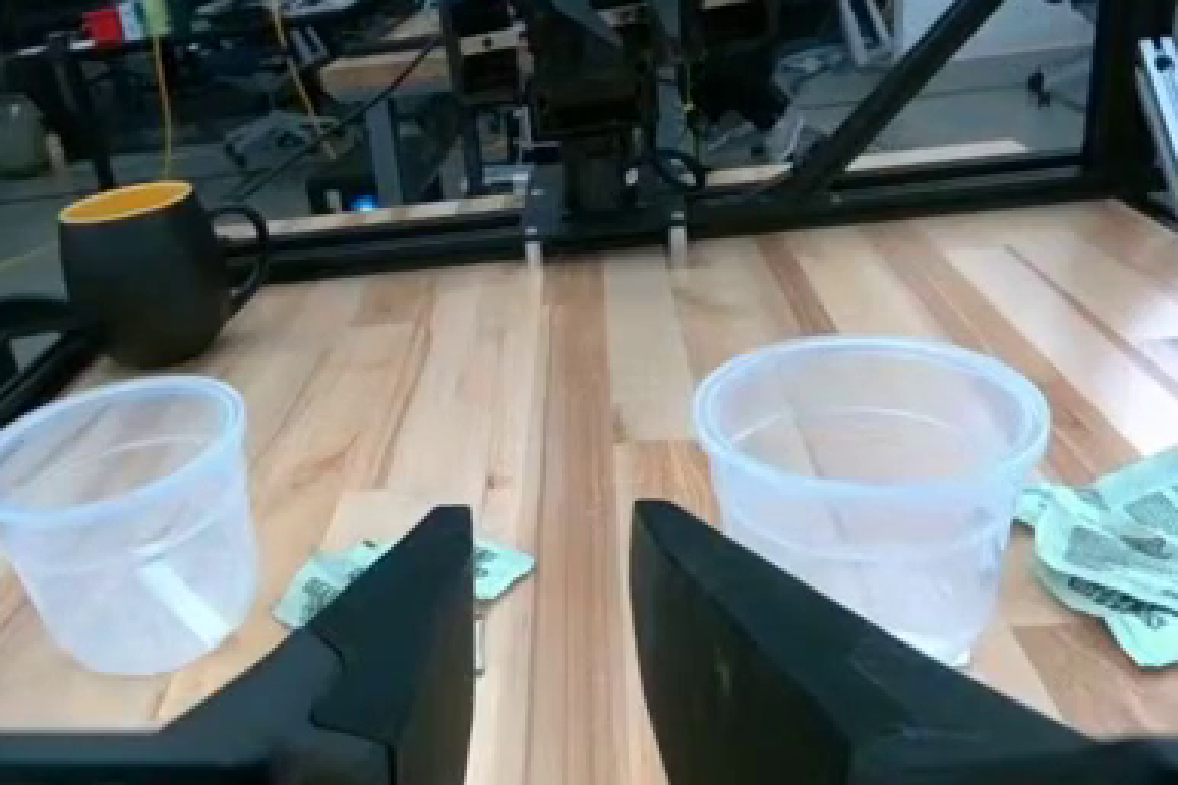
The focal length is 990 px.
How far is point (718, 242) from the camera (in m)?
0.732
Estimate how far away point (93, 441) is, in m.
0.401
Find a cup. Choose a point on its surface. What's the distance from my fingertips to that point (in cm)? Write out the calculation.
Where the fingertips would meet: pixel (563, 551), depth ~ 11.0 cm
Cup: pixel (868, 490), depth ~ 26.8 cm
Ahead = object depth - fingertip depth = 26.8 - 11.0 = 15.8 cm
Right of the fingertips ~ 9.8 cm
Down from the fingertips ~ 1.1 cm
Total distance = sqrt(ahead**2 + right**2 + down**2) = sqrt(15.8**2 + 9.8**2 + 1.1**2) = 18.6 cm
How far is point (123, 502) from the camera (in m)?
0.329
